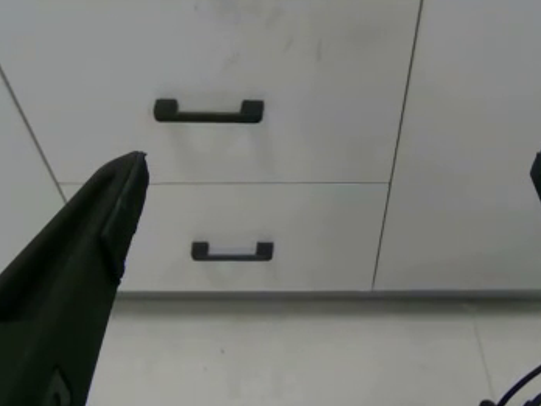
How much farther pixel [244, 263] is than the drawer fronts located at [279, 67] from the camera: 8.5 in.
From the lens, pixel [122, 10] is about 17.2 in away.
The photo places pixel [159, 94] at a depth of 19.4 in.
